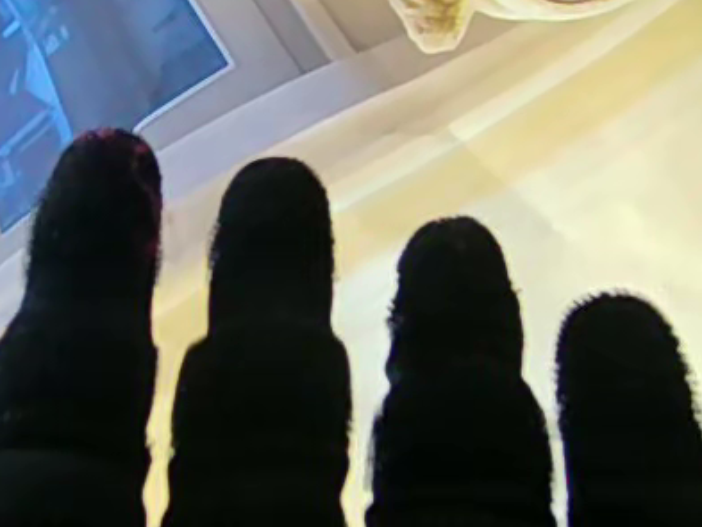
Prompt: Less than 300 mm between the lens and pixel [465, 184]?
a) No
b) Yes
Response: a) No

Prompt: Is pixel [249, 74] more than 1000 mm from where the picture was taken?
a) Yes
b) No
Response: b) No

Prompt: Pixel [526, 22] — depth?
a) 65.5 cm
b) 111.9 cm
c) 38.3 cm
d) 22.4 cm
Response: a) 65.5 cm

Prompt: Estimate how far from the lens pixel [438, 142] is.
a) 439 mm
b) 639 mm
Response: b) 639 mm

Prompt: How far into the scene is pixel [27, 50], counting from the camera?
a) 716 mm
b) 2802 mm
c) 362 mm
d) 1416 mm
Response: a) 716 mm

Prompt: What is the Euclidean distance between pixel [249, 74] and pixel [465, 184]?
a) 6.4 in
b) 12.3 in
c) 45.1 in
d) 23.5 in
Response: a) 6.4 in

